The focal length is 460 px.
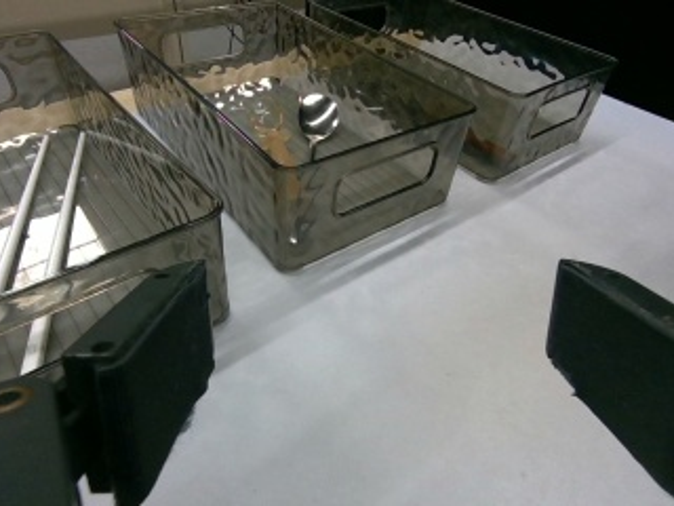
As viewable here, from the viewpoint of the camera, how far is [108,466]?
6.6cm

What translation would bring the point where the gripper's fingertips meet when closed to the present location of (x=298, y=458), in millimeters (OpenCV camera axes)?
(-29, 82, 87)

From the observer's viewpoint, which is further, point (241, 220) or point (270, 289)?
point (241, 220)

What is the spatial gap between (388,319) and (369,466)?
8.5 cm

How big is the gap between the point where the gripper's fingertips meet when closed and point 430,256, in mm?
198

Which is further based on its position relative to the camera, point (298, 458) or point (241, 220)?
point (241, 220)

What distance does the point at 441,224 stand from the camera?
330 millimetres

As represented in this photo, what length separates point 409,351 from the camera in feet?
0.810

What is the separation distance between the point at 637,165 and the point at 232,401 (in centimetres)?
41.1

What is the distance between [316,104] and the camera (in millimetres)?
386

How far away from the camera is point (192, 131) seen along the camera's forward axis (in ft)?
1.031

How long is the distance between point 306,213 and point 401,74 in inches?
6.07

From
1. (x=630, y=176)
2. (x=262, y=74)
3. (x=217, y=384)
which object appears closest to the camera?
(x=217, y=384)

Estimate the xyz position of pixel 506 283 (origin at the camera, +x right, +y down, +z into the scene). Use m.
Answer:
(0.109, 0.020, 0.290)

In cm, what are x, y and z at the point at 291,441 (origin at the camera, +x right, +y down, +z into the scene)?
(-2.0, 8.5, 20.6)

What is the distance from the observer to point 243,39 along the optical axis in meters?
0.447

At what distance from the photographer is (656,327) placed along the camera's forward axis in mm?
69

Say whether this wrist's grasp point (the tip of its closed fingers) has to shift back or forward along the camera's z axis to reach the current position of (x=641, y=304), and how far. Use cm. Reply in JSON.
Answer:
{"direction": "back", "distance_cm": 3.9}

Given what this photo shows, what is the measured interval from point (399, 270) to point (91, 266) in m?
0.178

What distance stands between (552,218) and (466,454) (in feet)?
0.694

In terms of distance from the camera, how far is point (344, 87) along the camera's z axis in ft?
1.326

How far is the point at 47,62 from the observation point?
34.4cm

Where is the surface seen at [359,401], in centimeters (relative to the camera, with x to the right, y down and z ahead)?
(1.1, 7.2, 22.2)

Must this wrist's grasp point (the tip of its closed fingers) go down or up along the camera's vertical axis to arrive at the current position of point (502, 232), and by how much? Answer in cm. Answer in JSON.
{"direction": "up", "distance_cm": 2.2}

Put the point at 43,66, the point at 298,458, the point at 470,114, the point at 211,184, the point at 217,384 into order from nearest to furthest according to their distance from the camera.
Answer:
the point at 298,458
the point at 217,384
the point at 470,114
the point at 211,184
the point at 43,66

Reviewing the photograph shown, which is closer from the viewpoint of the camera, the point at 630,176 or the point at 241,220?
the point at 241,220

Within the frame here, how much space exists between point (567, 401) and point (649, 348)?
0.185m
